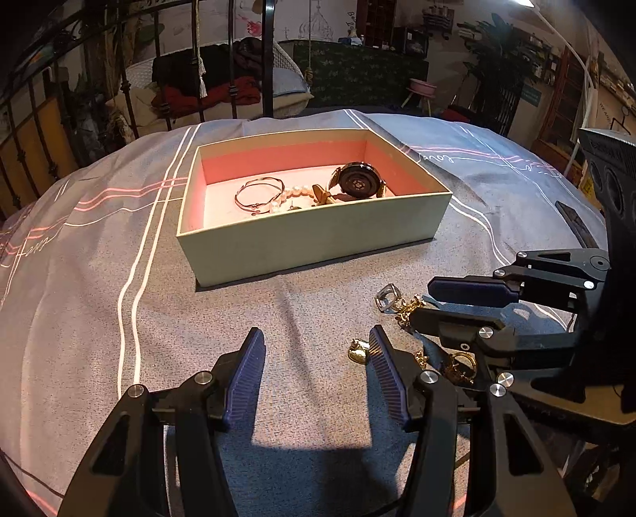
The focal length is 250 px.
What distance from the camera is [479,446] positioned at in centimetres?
4.9

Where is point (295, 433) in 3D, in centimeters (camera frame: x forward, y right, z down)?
(9.8, -1.0, 8.0)

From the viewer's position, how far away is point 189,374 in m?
0.110

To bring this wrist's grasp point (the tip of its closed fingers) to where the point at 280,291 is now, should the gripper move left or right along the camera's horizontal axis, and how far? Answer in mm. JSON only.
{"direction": "left", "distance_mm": 24}

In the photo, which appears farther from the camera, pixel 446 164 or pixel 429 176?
pixel 446 164

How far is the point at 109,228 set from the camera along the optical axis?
17.9 cm

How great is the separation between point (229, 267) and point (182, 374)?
0.073 m

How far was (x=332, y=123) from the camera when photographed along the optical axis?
369 mm

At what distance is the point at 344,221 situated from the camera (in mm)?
152

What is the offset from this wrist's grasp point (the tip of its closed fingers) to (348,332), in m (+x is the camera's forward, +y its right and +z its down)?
(0.007, 0.018, 0.003)

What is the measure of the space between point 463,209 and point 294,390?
235 millimetres

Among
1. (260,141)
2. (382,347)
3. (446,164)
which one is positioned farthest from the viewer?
(446,164)

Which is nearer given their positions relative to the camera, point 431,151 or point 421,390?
point 421,390

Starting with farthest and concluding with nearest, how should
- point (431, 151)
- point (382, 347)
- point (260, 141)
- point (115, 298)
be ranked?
point (431, 151) > point (260, 141) > point (115, 298) > point (382, 347)

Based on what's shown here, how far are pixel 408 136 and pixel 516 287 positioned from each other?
34.9 centimetres

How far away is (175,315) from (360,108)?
2.616 metres

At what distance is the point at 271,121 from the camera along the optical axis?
369 millimetres

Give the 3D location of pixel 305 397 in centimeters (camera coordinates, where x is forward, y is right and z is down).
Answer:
(11.2, -0.6, 6.5)

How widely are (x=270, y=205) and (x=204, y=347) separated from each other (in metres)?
0.136

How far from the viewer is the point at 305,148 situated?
0.251m

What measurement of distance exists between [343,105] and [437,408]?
266.6 centimetres

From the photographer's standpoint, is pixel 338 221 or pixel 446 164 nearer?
pixel 338 221

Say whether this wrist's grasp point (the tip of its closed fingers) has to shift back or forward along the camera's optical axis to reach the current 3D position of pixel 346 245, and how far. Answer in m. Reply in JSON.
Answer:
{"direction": "forward", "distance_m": 0.039}

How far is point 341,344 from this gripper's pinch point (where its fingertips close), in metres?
0.016

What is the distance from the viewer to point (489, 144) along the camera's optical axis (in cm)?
42.2

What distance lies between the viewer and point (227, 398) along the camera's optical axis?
7.0 centimetres

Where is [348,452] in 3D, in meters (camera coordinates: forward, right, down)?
(0.091, 0.014, 0.088)
